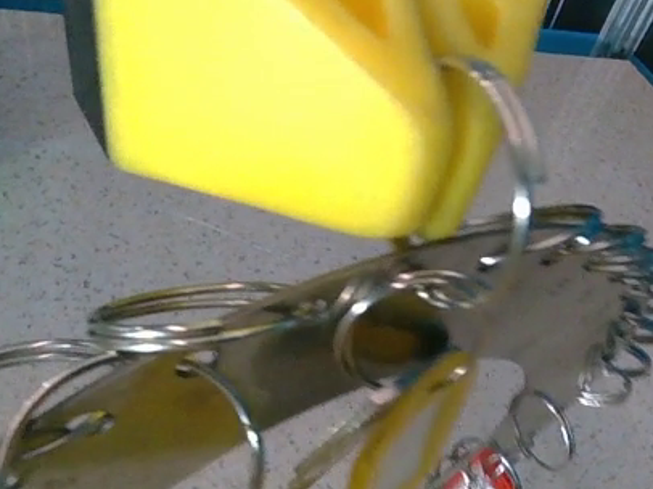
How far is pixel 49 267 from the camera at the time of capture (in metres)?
0.39

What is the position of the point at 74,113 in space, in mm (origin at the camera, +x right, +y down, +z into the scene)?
(-184, -95, 496)

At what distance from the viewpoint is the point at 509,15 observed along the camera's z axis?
0.06 m

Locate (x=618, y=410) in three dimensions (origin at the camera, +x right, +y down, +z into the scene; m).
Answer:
(0.186, 0.106, 0.377)

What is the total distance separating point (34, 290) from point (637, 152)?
0.55 metres

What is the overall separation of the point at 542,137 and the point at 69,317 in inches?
17.46

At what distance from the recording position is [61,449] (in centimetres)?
7.1

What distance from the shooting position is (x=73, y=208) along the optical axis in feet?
1.40

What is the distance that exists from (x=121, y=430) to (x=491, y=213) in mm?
454

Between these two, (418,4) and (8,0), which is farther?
(8,0)

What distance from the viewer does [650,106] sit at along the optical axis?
27.16 inches

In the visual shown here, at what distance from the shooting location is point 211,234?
0.43 meters

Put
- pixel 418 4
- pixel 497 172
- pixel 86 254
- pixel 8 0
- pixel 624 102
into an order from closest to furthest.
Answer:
pixel 418 4
pixel 86 254
pixel 497 172
pixel 8 0
pixel 624 102

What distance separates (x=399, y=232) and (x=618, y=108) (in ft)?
2.30

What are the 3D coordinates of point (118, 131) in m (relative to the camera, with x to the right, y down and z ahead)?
(-0.021, -0.012, 0.069)

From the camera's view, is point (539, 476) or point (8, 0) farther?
point (8, 0)

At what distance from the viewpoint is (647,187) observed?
57.0cm

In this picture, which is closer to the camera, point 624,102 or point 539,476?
point 539,476

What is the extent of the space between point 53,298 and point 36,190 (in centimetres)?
9.3

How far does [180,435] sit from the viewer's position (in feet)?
0.25

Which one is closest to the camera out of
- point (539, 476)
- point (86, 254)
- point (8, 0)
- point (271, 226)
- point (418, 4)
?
point (418, 4)

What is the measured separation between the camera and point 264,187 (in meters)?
0.06

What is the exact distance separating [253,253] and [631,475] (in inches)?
10.75
